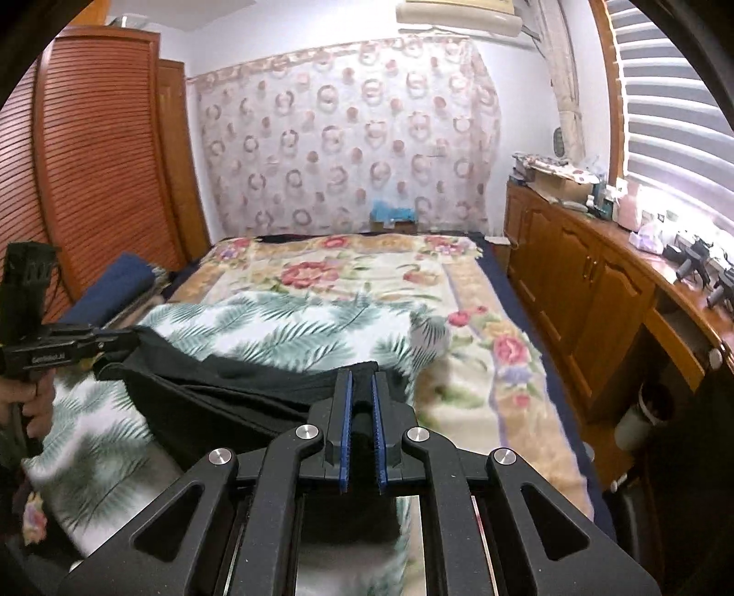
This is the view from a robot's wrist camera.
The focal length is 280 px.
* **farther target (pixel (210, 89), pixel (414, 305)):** pixel (210, 89)
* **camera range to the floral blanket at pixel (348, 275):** 1.15 m
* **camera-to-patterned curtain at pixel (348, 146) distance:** 1.80 m
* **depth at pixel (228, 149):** 1.83 m
